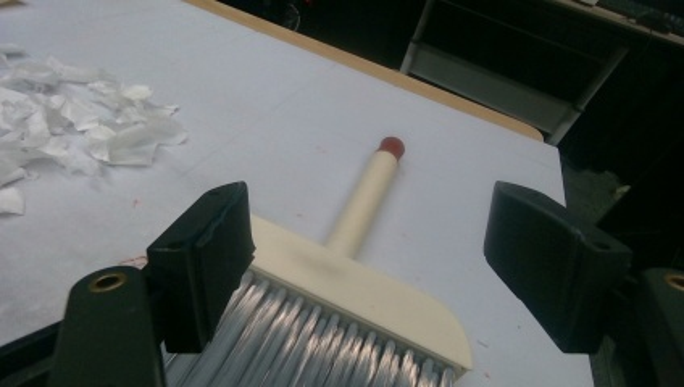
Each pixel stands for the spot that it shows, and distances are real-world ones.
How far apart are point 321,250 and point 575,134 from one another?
1673mm

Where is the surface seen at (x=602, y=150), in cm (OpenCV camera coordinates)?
(112.8, -18.4, 150.3)

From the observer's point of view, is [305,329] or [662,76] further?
[662,76]

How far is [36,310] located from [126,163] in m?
0.106

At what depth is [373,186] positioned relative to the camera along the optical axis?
0.270m

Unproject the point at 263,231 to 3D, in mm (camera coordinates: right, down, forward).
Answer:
(-46, 23, 208)

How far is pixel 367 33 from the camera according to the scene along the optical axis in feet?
5.534

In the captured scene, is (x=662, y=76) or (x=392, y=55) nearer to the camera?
(x=662, y=76)

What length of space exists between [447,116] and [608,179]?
1.743 metres

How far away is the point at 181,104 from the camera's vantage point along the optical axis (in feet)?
0.992

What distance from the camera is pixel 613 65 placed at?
1.293 m

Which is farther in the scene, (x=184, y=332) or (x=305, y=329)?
(x=305, y=329)

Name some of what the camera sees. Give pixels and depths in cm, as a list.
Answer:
- brush [355,282]: 19.5 cm

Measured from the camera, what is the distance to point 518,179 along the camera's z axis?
33.4 centimetres

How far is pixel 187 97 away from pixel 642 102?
1.688 metres

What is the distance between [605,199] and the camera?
155.2cm

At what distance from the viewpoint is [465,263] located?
0.239m

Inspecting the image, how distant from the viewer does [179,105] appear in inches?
11.77
